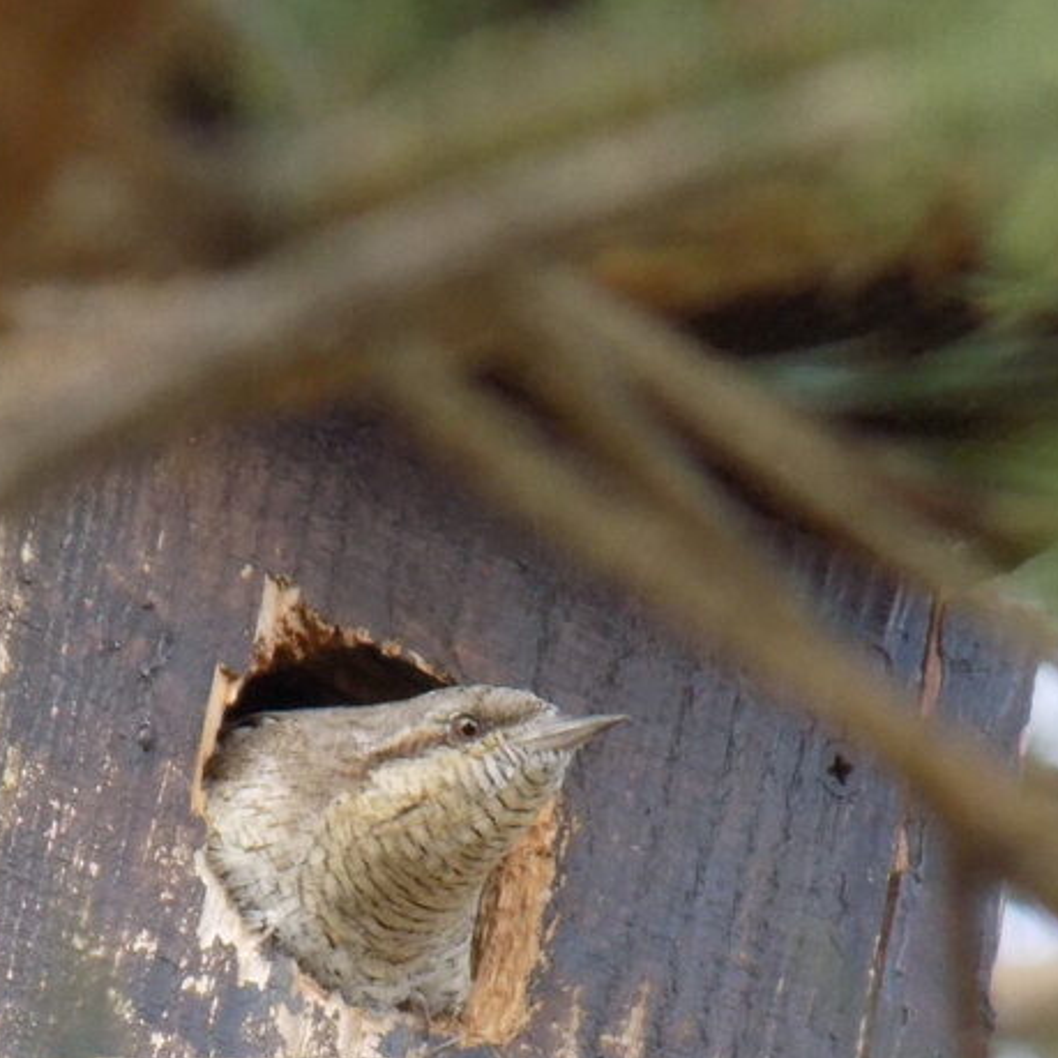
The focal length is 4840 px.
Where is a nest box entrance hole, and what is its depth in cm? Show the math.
Pixel: (386, 676)
Edges: (259, 605), (535, 969)
Size in pixels = √((535 - 259)² + (969 - 605)²) = 457 px
Actual size ≈ 6.5 cm
Distance from the camera = focal length · actual size / size in pixels = 4840 · 6.5 / 457 = 68.8 cm
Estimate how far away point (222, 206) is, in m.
0.45
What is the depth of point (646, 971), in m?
0.65
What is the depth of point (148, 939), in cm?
62.2
